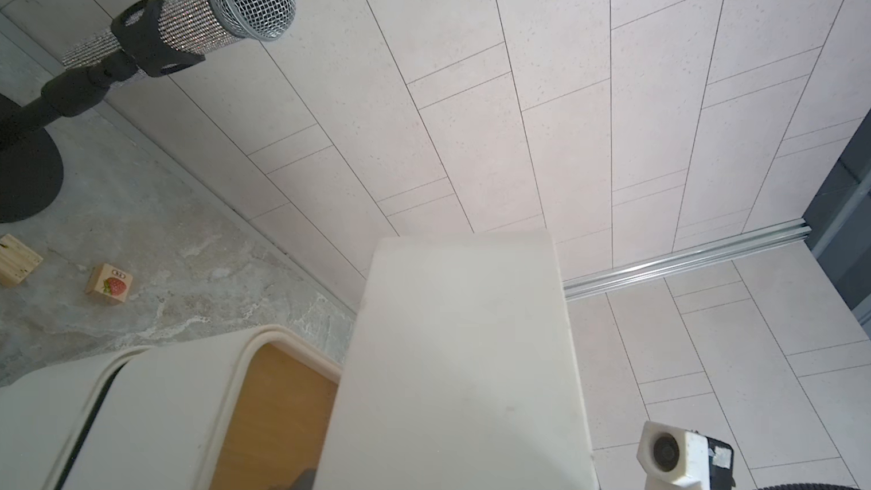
If the end effector travels 10 centimetres straight along where it's pointed, does it stop short of the small wooden cube seen at column 7, row 261? Answer yes or no.
=> yes
What left-right shift would put the TCP in line with the small wooden cube seen at column 7, row 261, in centimeters?
=> 35.8 centimetres left
